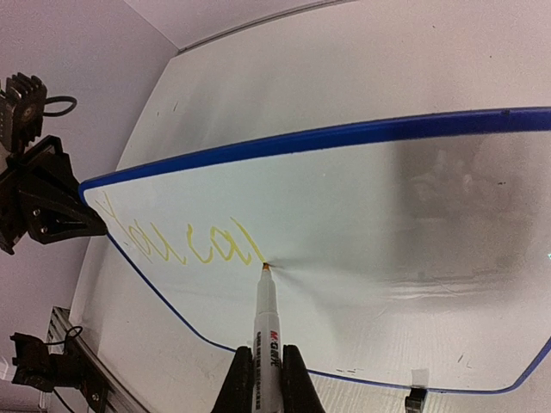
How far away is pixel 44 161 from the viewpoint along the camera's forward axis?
7.71 inches

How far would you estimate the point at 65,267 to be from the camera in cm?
55.7

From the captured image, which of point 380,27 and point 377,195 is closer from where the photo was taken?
point 377,195

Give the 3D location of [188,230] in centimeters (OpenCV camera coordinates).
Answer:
(-4.3, 1.2, 15.2)

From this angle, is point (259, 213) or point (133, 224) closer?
point (259, 213)

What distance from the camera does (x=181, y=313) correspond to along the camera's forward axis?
0.27m

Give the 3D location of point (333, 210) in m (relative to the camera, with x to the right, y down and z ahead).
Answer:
(0.023, 0.001, 0.103)

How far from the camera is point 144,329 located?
0.39m

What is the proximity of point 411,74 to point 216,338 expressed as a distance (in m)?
0.36

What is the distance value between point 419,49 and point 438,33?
41 millimetres

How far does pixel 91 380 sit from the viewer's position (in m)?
0.39

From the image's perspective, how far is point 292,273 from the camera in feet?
0.46

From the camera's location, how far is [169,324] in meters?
0.36

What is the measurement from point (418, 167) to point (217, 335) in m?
0.25

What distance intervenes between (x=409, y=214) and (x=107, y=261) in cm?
56.0

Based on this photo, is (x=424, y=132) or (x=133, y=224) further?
(x=133, y=224)

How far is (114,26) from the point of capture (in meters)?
0.57

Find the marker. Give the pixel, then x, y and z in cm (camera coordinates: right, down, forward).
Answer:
(265, 319), at (-0.2, 4.2, 10.6)
